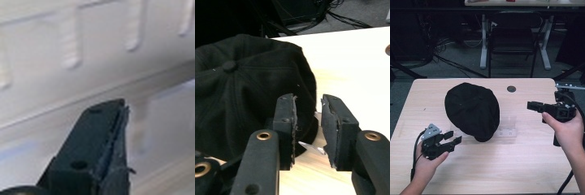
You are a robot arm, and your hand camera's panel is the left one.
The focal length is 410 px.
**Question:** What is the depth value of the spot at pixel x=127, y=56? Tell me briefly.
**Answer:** Approximately 24.4 centimeters.

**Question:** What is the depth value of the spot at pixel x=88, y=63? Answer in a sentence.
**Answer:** It's about 23.3 centimeters away.

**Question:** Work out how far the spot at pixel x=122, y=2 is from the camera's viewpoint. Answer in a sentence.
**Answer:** The camera is 21.4 centimeters from the spot at pixel x=122, y=2.

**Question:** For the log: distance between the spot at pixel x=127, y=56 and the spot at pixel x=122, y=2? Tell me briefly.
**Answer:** approx 3.9 centimeters

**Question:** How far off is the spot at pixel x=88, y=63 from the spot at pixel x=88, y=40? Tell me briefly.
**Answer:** Just about 1.6 centimeters.

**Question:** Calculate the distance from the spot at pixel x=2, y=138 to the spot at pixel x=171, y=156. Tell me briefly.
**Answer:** Best guess: 9.1 centimeters.

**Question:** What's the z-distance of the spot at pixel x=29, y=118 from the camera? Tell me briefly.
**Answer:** 24.2 centimeters, roughly.

